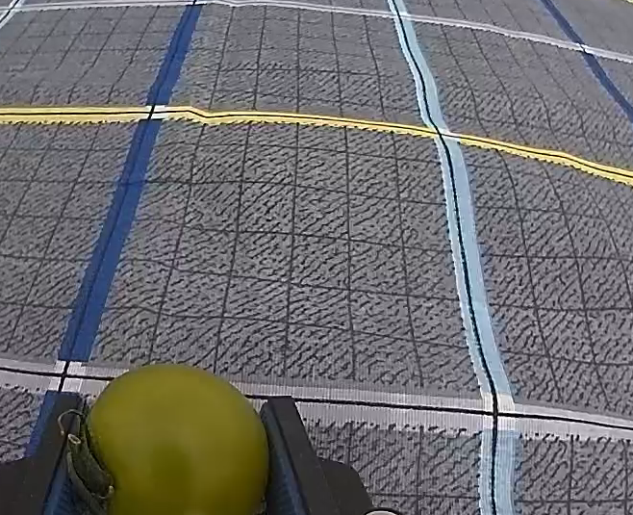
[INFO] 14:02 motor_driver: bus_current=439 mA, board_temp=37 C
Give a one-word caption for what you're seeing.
Gripping
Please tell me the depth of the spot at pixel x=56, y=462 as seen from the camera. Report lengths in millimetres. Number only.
86
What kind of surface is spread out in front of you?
A grey checked cloth with coloured stripes
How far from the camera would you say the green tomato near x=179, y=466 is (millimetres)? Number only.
92
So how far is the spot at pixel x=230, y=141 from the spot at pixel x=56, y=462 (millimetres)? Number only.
135
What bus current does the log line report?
439 mA
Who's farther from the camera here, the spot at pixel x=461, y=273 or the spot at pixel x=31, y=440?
spot at pixel x=461, y=273
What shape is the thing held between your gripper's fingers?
It is round, like a ball.
